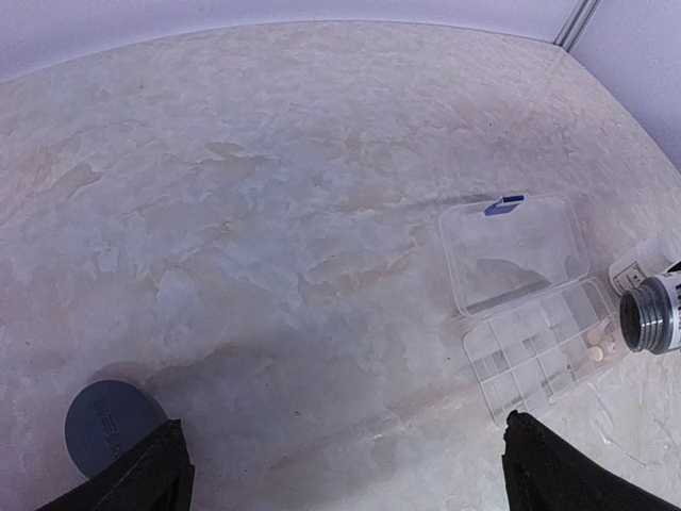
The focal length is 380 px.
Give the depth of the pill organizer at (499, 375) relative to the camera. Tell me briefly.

Estimated at 20.4 centimeters.

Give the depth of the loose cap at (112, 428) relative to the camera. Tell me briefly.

Estimated at 13.5 centimeters.

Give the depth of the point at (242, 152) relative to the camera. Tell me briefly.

Estimated at 25.5 centimeters.

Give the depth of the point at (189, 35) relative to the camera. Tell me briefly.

Estimated at 33.2 centimeters.

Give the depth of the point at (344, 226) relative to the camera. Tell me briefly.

Estimated at 23.8 centimeters.

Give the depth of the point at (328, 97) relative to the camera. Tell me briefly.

Estimated at 30.8 centimeters.

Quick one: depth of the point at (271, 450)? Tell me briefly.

About 16.2 centimeters from the camera.

